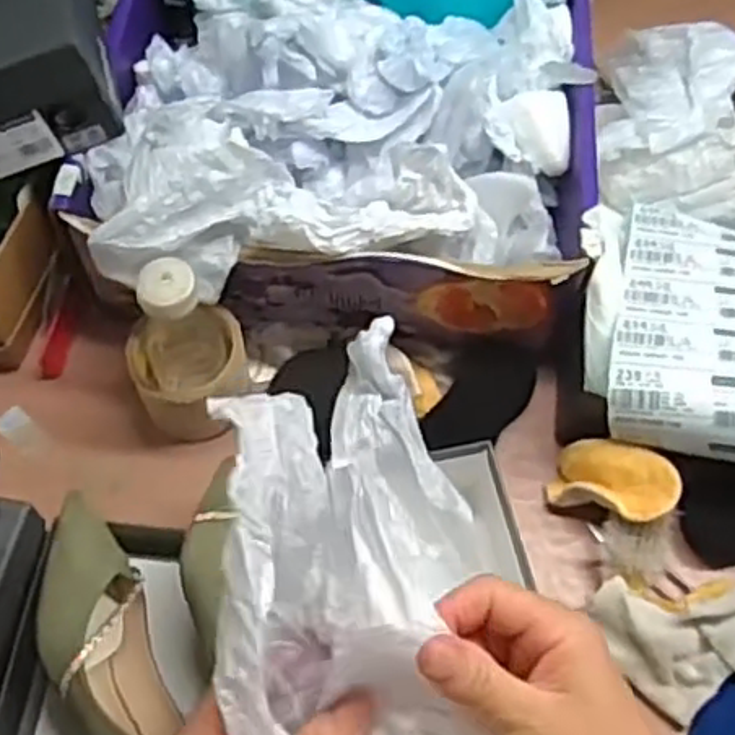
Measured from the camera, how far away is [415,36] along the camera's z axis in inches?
29.85

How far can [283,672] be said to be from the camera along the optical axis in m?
0.39

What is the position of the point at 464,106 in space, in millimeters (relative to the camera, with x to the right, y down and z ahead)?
(74, -200, 708)

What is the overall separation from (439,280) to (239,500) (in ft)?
1.15

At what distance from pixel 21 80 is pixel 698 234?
536 millimetres

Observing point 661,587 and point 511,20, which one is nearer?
point 661,587

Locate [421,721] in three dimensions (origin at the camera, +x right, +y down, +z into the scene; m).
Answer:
(0.021, 0.136, 0.364)

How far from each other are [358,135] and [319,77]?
71 millimetres

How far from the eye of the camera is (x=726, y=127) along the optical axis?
78.6cm

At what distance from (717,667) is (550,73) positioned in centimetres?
46.3

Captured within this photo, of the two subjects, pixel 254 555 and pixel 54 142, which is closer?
pixel 254 555

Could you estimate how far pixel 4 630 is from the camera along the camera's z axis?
62.1 cm

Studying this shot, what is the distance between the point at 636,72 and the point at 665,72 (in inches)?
1.06

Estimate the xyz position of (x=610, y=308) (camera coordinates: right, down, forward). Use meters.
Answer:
(0.185, -0.045, 0.710)

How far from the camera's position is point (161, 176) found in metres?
0.62

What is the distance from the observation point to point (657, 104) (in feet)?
2.58

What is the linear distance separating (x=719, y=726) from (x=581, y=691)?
1.130 feet

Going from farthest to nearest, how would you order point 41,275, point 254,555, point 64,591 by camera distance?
point 41,275
point 64,591
point 254,555

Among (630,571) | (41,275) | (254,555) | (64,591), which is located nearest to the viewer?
(254,555)

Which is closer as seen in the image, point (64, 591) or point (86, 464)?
point (64, 591)

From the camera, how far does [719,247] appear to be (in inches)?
29.85

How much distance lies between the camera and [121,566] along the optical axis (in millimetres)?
658

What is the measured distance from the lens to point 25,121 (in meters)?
0.66
